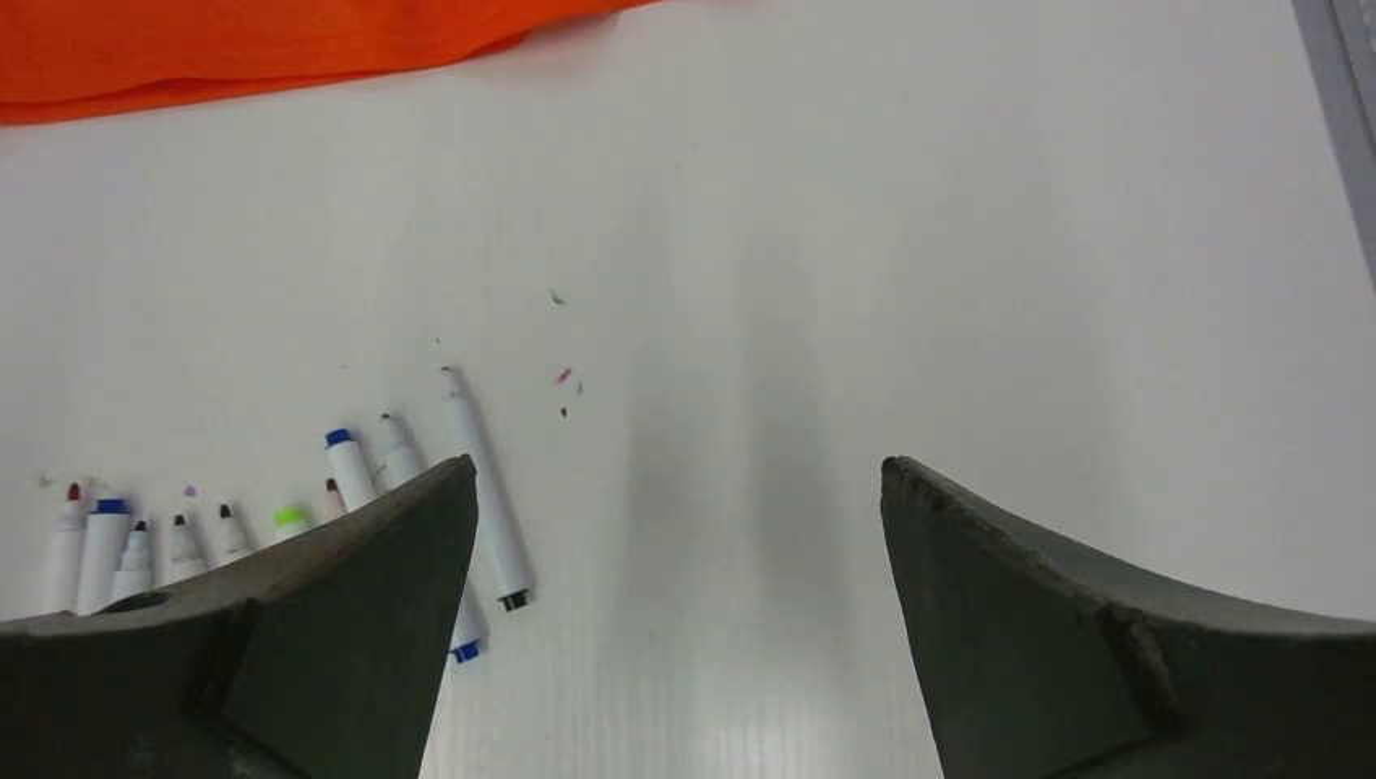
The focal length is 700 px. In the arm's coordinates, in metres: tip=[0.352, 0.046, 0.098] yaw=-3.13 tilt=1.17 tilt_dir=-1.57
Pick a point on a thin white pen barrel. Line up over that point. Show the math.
Thin white pen barrel: at (494, 520)
Where the gripper would land: (671, 516)
Gap right in the image ≈ -0.058 m
Gap up in the image ≈ -0.002 m
Image right, in the arm's axes = (cos(yaw), sin(yaw)) = (cos(-3.13), sin(-3.13)) = (-1.000, -0.012)
Image up, in the arm's axes = (-sin(yaw), cos(yaw)) = (0.012, -1.000)
Move = gap right × image right + gap up × image up = -0.058 × (-1.000, -0.012) + (-0.002) × (0.012, -1.000) = (0.058, 0.003) m
Goal = tip + move = (0.352, 0.046) + (0.058, 0.003) = (0.410, 0.049) m
Length of the move = √(0.058² + 0.003²) = 0.058 m
Lined up before the move (within 0.02 m)? 0.058 ≥ 0.02, so no
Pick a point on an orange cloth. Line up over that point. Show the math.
Orange cloth: at (98, 55)
Where the gripper would land: (671, 516)
Gap right in the image ≈ -0.216 m
Gap up in the image ≈ 0.168 m
Image right, in the arm's axes = (cos(yaw), sin(yaw)) = (cos(-3.13), sin(-3.13)) = (-1.000, -0.012)
Image up, in the arm's axes = (-sin(yaw), cos(yaw)) = (0.012, -1.000)
Move = gap right × image right + gap up × image up = -0.216 × (-1.000, -0.012) + 0.168 × (0.012, -1.000) = (0.218, -0.165) m
Goal = tip + move = (0.352, 0.046) + (0.218, -0.165) = (0.570, -0.119) m
Length of the move = √(0.218² + (-0.165)²) = 0.273 m
Lined up before the move (within 0.02 m)? 0.273 ≥ 0.02, so no
